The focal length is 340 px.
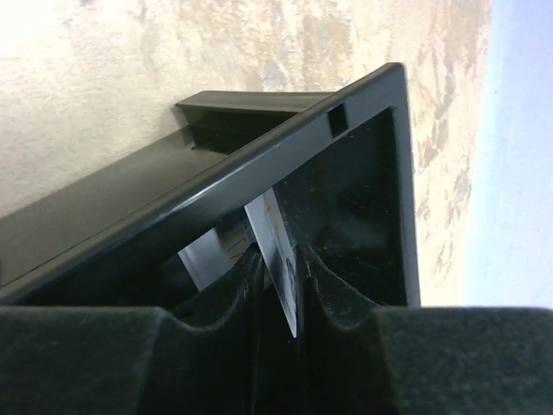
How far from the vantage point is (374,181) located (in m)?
0.124

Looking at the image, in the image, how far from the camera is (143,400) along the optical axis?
0.113ft

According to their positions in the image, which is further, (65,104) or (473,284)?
(473,284)

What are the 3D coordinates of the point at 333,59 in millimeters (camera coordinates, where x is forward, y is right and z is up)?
(189, 29, 85)

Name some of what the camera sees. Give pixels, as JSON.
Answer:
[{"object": "pale credit card", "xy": [283, 251]}]

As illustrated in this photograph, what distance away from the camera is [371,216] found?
13.6 centimetres

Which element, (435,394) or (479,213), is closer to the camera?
(435,394)

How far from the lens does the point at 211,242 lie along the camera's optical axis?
155mm

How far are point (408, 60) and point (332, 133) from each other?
0.641ft

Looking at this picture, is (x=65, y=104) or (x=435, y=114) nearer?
(x=65, y=104)

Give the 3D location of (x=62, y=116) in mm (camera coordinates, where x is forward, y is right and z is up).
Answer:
(111, -73, 32)

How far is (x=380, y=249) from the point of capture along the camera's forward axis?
14.3cm

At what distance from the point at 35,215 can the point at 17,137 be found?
0.027 meters

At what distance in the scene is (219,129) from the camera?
0.122 meters

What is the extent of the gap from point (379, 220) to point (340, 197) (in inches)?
0.74

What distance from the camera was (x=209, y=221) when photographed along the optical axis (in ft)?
0.215

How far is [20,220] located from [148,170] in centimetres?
4.1

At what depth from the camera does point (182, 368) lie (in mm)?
47
